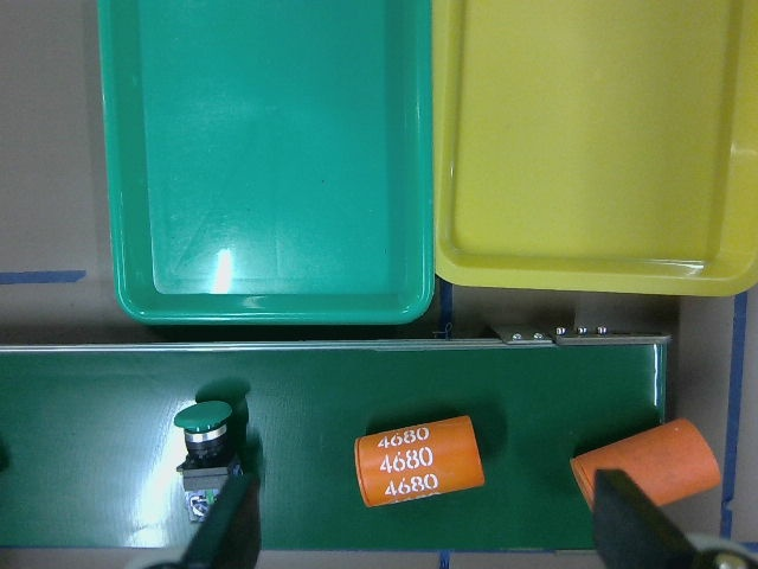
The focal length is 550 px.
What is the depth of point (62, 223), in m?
0.45
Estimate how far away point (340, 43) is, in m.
0.42
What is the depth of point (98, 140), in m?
0.45
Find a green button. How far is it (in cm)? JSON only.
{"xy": [201, 417], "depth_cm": 38.0}
